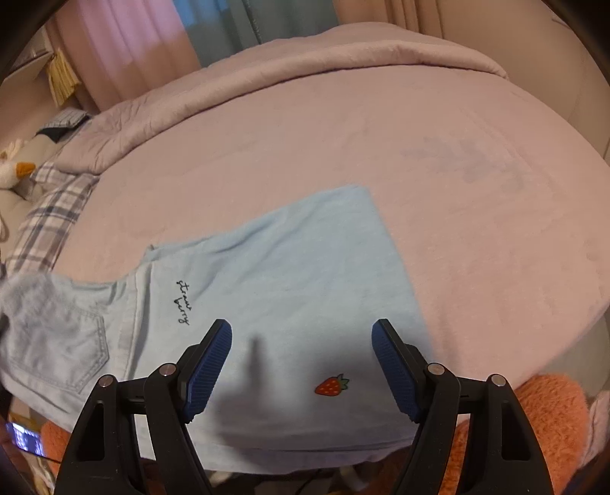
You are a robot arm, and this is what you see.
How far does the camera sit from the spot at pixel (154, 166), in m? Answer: The depth is 0.40 m.
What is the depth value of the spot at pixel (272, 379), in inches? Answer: The camera is 5 in from the spot at pixel (272, 379).
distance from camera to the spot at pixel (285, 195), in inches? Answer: Around 9 in.
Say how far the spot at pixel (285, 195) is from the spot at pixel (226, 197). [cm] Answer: Somewhere around 7 cm.
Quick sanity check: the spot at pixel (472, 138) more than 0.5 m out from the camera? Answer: No.
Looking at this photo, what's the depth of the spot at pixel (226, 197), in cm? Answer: It's about 25 cm away.
